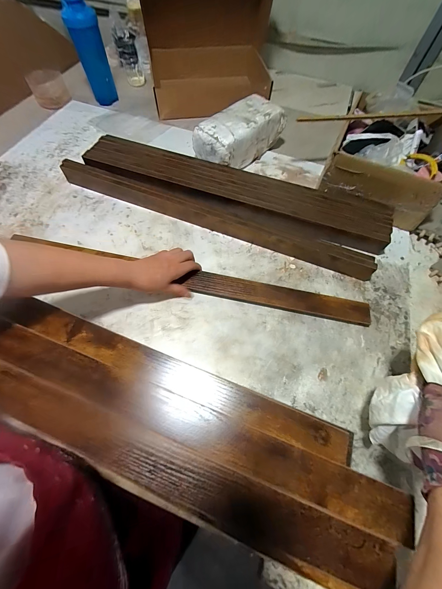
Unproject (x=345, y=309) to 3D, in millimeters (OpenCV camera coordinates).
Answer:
(239, 28, 456)

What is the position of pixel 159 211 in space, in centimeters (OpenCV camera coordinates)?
(-14.7, -19.9, 57.1)

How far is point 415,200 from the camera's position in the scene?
20.29 inches

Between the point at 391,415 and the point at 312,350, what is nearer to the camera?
the point at 391,415

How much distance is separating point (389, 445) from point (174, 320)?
1.248 feet

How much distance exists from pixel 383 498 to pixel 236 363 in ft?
0.781

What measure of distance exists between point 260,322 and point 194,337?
128mm

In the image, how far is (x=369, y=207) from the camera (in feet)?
1.792

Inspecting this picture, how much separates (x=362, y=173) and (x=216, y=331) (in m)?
0.466

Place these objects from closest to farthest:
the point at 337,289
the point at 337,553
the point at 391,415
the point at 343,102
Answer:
the point at 337,553 < the point at 391,415 < the point at 337,289 < the point at 343,102

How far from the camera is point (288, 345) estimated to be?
43.6 centimetres

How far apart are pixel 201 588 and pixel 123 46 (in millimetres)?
2009

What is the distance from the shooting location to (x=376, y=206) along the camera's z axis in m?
0.547

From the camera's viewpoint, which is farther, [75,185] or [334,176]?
[75,185]

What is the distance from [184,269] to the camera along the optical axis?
1.482 ft

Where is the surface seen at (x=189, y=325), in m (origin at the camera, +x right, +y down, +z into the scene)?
(-0.058, 0.057, 0.445)

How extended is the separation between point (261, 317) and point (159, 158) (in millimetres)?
482

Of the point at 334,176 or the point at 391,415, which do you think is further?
the point at 334,176

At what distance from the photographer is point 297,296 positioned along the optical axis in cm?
46.6

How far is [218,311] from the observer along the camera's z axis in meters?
0.462

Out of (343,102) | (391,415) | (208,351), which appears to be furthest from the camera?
(343,102)

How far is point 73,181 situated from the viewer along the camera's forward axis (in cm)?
60.8

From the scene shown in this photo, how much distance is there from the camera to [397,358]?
435 millimetres
